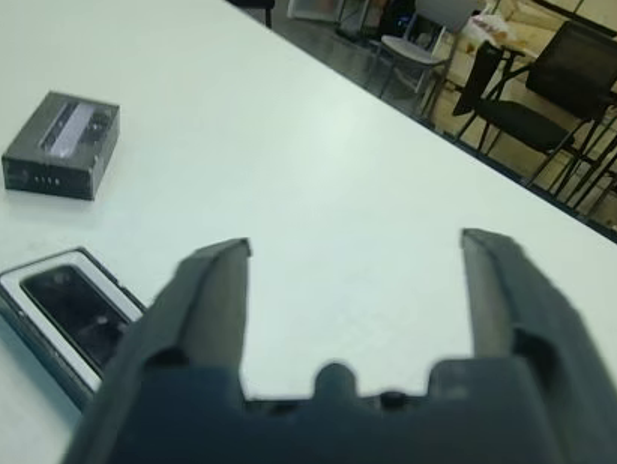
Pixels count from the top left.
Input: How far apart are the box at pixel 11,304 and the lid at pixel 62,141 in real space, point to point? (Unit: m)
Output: Just about 0.151 m.
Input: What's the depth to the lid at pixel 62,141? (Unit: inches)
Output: Roughly 13.3 in.
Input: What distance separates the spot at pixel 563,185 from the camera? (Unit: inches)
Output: It's roughly 94.8 in from the lens.
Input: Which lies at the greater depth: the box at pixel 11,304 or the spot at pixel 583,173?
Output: Looks like the spot at pixel 583,173.
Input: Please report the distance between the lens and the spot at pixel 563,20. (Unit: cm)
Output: The depth is 257.8 cm.
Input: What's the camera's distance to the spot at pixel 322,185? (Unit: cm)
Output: Depth: 45.6 cm.
